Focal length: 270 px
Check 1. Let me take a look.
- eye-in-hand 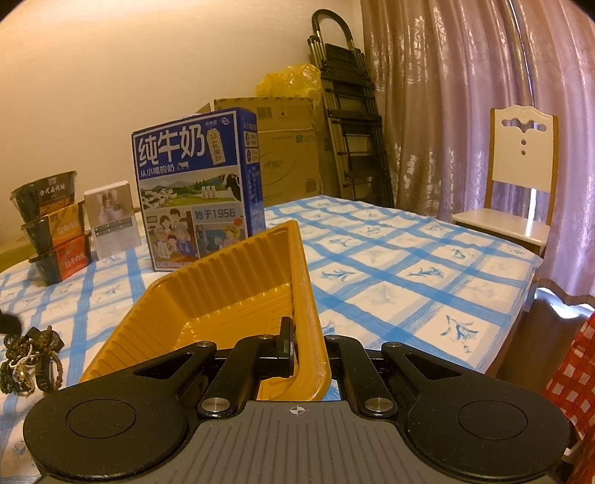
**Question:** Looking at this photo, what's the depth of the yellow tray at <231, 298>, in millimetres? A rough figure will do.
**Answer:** 315 millimeters

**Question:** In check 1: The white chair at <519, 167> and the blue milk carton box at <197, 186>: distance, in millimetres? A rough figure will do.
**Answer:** 1333 millimeters

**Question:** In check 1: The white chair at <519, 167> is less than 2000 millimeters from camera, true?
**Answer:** yes

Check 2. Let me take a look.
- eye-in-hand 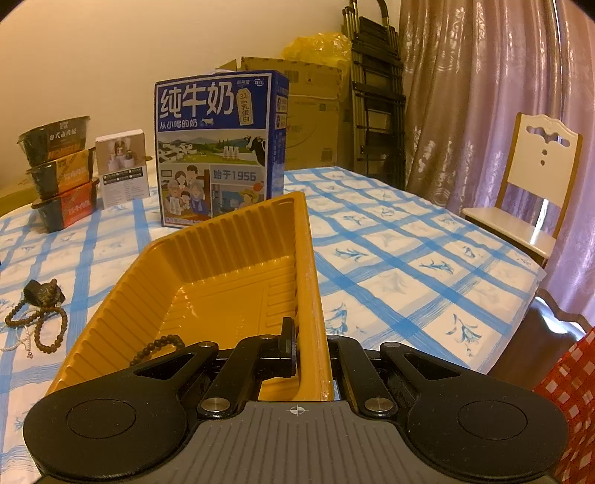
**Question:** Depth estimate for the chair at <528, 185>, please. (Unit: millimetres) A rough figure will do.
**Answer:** 933 millimeters

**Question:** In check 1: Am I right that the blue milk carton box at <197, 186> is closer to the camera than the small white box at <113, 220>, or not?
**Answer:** yes

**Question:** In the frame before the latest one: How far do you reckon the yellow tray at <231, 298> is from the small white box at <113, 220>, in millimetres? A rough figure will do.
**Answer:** 518 millimeters

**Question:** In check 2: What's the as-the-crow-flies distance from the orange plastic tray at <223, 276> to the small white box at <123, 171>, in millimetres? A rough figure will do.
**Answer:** 509 millimeters

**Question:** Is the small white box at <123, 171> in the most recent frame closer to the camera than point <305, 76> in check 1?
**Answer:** yes

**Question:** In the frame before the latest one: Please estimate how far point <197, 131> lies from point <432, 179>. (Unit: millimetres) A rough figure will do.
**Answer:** 1495 millimeters

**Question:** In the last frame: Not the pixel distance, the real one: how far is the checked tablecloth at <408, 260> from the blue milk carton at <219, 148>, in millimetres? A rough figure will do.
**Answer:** 359 millimeters

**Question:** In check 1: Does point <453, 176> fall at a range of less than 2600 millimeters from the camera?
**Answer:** yes

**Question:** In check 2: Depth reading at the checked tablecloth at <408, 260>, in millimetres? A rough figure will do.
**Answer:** 436 millimeters

